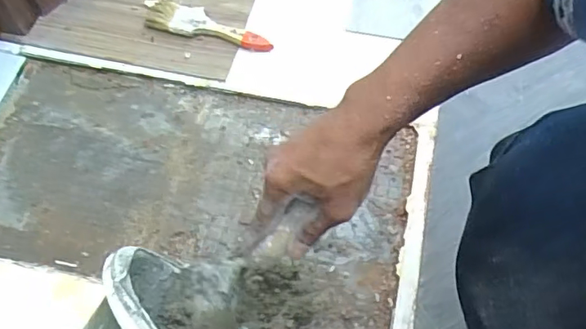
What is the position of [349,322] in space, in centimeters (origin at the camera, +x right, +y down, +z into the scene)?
(6.4, 18.0, 61.0)

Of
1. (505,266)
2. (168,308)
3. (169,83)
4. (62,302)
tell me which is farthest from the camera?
(169,83)

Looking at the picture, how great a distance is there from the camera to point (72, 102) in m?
0.752

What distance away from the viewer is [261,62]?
77.7cm

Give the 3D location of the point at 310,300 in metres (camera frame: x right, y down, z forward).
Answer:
(0.021, 0.157, 0.621)

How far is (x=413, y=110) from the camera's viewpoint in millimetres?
414

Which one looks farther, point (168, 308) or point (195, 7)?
point (195, 7)

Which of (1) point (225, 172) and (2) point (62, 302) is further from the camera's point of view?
(1) point (225, 172)

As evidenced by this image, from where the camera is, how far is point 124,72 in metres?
0.770

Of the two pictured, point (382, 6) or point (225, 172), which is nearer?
point (225, 172)

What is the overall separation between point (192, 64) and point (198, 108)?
71mm

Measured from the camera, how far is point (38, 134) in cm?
72.5

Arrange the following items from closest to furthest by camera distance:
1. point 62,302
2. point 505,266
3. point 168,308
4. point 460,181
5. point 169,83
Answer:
point 505,266 < point 168,308 < point 62,302 < point 460,181 < point 169,83

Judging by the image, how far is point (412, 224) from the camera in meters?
0.656

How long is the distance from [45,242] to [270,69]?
0.376m

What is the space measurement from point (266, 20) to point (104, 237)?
38.6cm

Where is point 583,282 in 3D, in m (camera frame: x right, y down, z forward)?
(0.110, 0.045, 0.205)

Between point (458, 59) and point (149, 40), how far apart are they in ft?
1.716

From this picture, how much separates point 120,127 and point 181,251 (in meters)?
0.202

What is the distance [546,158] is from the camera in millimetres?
234

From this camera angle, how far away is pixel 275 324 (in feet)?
1.991

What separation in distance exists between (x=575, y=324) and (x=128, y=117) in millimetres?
641

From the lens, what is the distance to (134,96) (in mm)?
753
